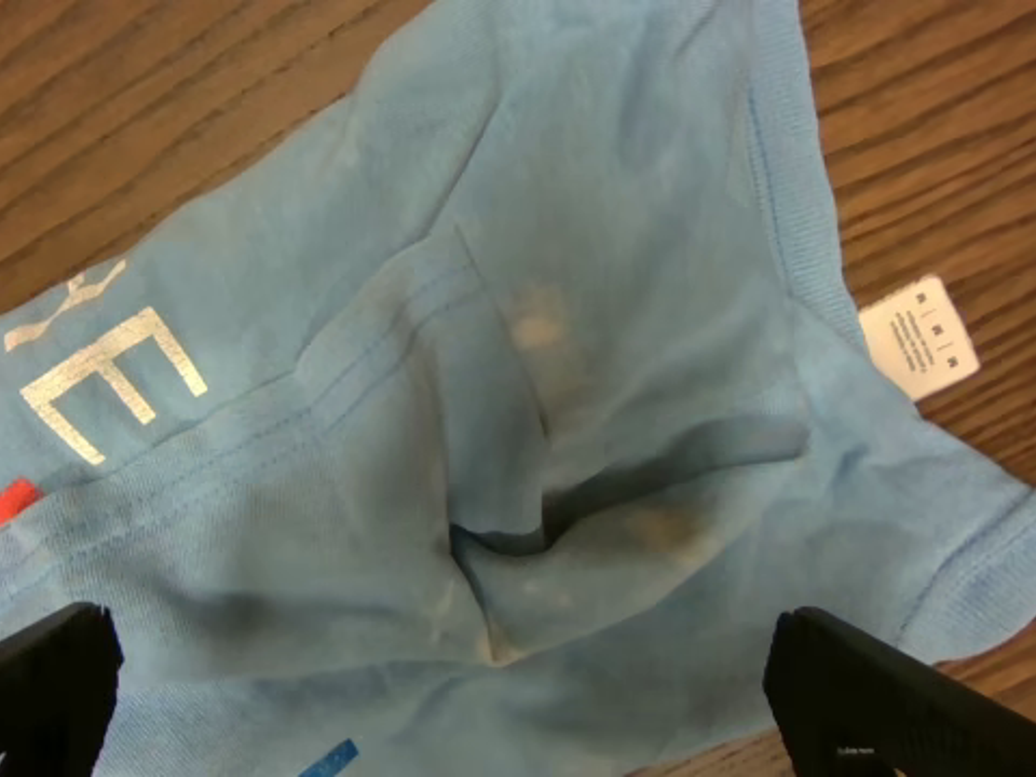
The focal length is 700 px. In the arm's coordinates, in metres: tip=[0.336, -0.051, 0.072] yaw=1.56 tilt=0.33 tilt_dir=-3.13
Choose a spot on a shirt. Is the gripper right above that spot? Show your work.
Shirt: pixel (493, 456)
Spot straight below the gripper: (445, 514)
Error right in the image ≈ 0.011 m
Error up in the image ≈ 0.013 m
Image right, in the arm's axes = (cos(yaw), sin(yaw)) = (cos(1.56), sin(1.56)) = (0.011, 1.000)
Image up, in the arm's axes = (-sin(yaw), cos(yaw)) = (-1.000, 0.011)
Move = error right · image right + error up · image up = 0.011 · (0.011, 1.000) + 0.013 · (-1.000, 0.011) = (-0.013, 0.011) m
Goal = tip + move = (0.336, -0.051) + (-0.013, 0.011) = (0.323, -0.040) m
Distance to move = √((-0.013)² + 0.011²) = 0.017 m
Lined up (within 0.02 m)? 0.017 < 0.02, so yes
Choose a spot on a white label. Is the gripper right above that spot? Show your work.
White label: pixel (922, 339)
Spot straight below the gripper: (445, 514)
Error right in the image ≈ 0.117 m
Error up in the image ≈ 0.040 m
Image right, in the arm's axes = (cos(yaw), sin(yaw)) = (cos(1.56), sin(1.56)) = (0.011, 1.000)
Image up, in the arm's axes = (-sin(yaw), cos(yaw)) = (-1.000, 0.011)
Move = error right · image right + error up · image up = 0.117 · (0.011, 1.000) + 0.040 · (-1.000, 0.011) = (-0.039, 0.117) m
Goal = tip + move = (0.336, -0.051) + (-0.039, 0.117) = (0.297, 0.066) m
Distance to move = √((-0.039)² + 0.117²) = 0.123 m
Lined up (within 0.02 m)? 0.123 ≥ 0.02, so no
